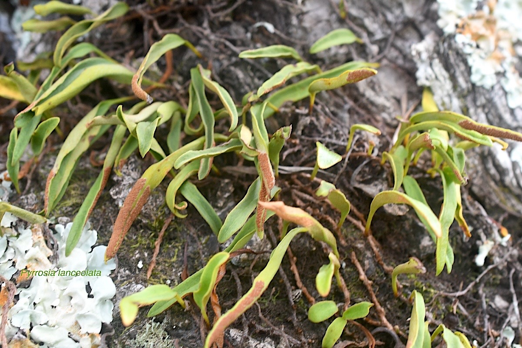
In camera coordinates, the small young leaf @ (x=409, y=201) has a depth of 16 cm.
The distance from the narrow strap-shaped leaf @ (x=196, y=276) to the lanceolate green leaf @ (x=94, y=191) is 5 cm.
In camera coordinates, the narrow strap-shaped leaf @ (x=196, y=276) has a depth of 17 cm.
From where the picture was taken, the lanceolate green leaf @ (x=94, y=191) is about 19 cm away.
